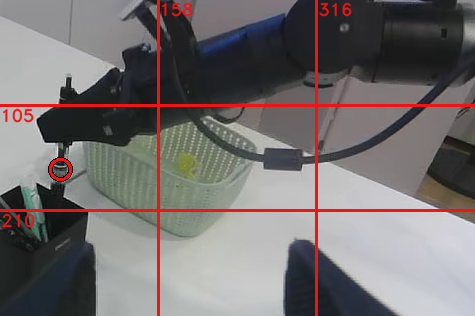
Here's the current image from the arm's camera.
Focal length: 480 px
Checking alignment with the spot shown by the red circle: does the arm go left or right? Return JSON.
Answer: {"answer": "left"}
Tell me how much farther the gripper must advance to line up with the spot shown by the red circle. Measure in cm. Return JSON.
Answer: {"answer_cm": 31.5}
